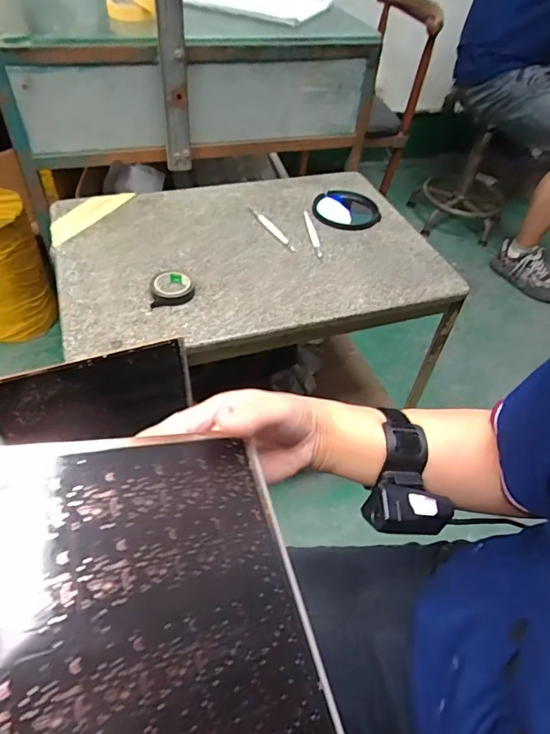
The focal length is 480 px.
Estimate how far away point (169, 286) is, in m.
0.693
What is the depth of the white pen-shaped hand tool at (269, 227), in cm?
83.7
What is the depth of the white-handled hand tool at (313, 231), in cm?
83.6
